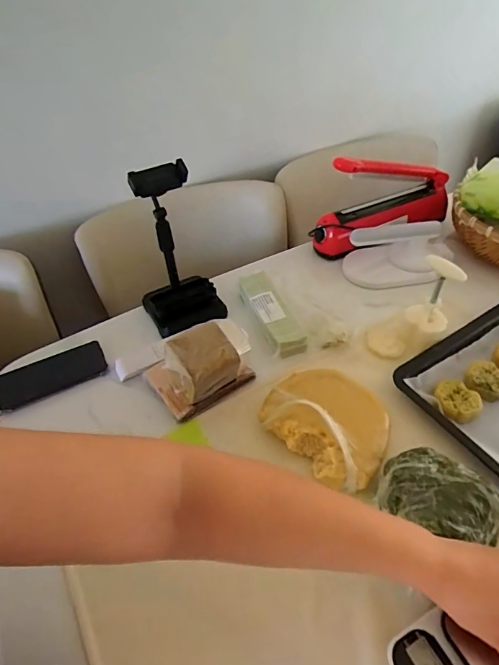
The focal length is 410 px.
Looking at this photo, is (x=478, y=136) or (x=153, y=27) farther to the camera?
(x=478, y=136)

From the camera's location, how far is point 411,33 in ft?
3.012

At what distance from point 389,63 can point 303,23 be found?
410 mm

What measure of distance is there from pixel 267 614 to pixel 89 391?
386 mm

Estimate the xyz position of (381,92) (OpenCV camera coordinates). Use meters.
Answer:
(0.344, -0.623, 1.071)

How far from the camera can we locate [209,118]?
93.2cm

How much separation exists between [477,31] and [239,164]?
669 mm

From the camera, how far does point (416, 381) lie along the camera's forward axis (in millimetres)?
578

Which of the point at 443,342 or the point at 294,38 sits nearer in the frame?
the point at 443,342

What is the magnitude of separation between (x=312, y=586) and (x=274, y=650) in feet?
0.219

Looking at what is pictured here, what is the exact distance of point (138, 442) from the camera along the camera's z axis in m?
0.307

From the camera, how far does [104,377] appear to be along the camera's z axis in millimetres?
638

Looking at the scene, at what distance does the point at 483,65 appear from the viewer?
114.0 centimetres

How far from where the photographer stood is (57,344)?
26.92 inches

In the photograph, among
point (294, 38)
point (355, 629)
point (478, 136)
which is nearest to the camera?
point (355, 629)

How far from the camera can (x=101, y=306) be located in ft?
2.957

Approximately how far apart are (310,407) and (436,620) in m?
0.244

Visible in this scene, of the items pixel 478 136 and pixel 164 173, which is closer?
pixel 164 173

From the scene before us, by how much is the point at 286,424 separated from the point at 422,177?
1.994ft

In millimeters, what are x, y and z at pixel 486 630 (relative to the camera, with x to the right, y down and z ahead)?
(190, 239, 330)

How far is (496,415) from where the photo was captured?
55.1 centimetres

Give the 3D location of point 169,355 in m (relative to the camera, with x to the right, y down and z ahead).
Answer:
(-0.103, 0.030, 0.527)

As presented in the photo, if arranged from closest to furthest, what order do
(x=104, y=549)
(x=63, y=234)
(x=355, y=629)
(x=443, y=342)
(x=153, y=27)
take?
(x=104, y=549) < (x=355, y=629) < (x=153, y=27) < (x=443, y=342) < (x=63, y=234)
